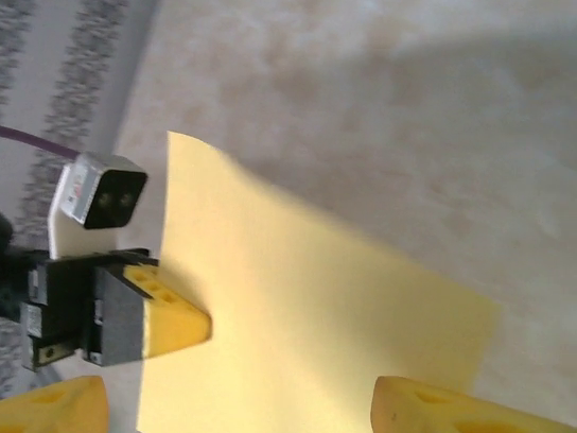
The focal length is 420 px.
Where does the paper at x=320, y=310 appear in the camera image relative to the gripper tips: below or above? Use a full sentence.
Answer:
The paper at x=320, y=310 appears above the gripper tips in the camera image.
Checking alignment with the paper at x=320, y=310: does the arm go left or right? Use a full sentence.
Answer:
Aligning the TCP with the paper at x=320, y=310 requires a shift to the right.
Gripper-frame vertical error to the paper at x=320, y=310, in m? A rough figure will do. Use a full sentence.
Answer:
In the gripper's own frame, the vertical correction needed to align with the paper at x=320, y=310 is 0.04 m down.
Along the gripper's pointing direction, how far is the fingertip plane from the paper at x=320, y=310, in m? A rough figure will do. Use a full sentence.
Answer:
For the fingertips to be even with the paper at x=320, y=310, the arm must advance 0.08 m.
